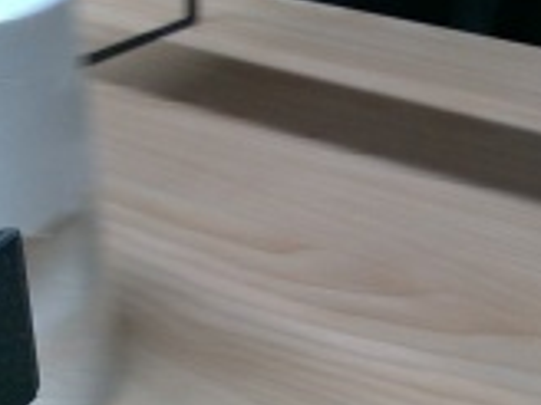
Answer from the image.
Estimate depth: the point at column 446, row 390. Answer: About 16.0 cm
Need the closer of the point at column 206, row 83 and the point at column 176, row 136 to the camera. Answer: The point at column 176, row 136
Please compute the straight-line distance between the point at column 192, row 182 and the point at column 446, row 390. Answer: About 11.2 cm
